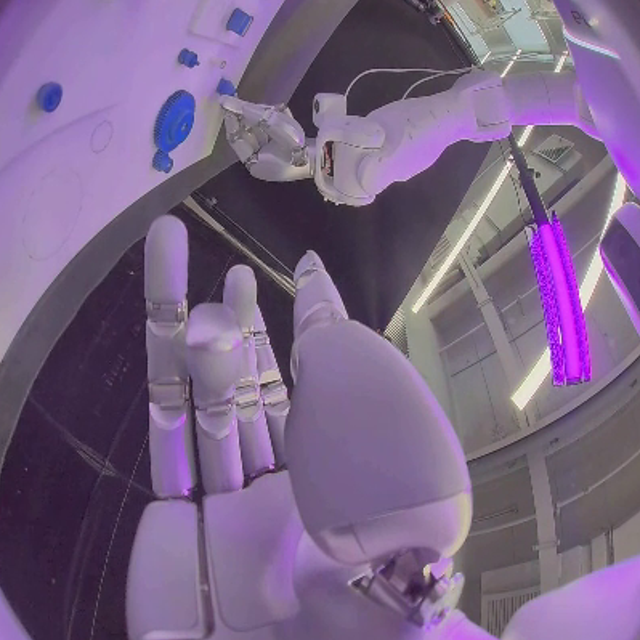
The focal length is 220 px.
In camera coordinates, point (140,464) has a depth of 46.6cm.
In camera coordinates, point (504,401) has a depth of 187.0cm.
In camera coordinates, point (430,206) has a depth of 119.1cm.
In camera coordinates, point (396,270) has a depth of 132.7cm.
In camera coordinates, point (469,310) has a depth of 248.5cm.
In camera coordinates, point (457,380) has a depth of 234.5cm.
